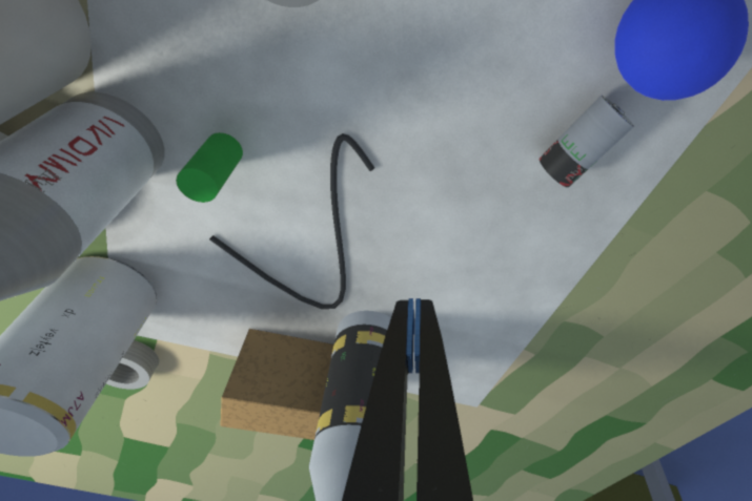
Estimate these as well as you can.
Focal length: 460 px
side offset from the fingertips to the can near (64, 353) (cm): left by 22.1
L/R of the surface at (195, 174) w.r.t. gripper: left
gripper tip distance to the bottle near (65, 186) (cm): 19.0
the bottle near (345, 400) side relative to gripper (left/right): left
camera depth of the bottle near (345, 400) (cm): 31.5
